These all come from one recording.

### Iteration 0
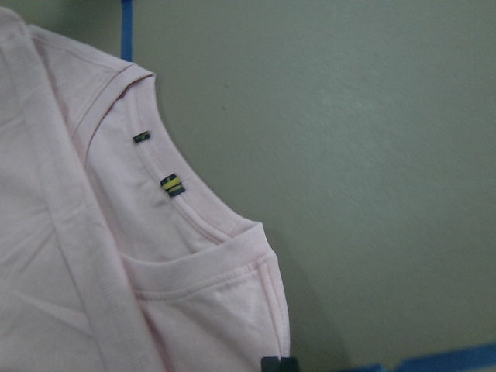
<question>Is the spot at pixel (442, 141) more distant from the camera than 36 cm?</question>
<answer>No.</answer>
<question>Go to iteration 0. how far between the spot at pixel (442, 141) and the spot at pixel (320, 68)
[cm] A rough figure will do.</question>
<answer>Around 10 cm.</answer>

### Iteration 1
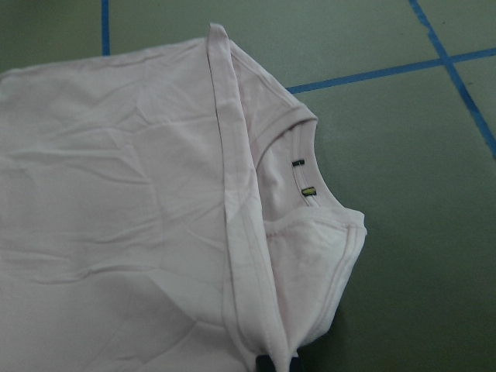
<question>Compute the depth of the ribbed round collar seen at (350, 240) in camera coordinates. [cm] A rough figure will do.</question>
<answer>Around 30 cm.</answer>
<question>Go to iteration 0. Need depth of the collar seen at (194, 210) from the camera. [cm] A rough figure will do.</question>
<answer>Around 22 cm.</answer>
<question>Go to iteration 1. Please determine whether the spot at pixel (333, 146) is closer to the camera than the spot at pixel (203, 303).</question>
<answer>No.</answer>
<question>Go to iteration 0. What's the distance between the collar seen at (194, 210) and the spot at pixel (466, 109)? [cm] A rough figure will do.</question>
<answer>Around 19 cm.</answer>
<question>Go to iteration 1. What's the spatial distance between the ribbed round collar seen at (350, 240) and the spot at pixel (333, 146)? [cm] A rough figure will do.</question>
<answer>Around 11 cm.</answer>
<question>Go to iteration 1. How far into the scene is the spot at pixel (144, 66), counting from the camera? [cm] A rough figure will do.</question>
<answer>Around 43 cm.</answer>
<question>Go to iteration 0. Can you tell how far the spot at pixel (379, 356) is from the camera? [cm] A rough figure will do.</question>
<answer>Around 17 cm.</answer>
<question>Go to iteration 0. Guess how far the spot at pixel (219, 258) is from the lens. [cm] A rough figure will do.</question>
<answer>Around 19 cm.</answer>
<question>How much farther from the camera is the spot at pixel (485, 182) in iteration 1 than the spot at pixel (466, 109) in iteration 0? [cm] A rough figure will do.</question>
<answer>11 cm.</answer>
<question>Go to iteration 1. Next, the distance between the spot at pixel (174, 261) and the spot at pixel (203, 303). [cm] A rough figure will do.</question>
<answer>Around 5 cm.</answer>
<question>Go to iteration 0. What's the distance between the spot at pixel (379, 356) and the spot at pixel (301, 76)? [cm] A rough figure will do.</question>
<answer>Around 19 cm.</answer>
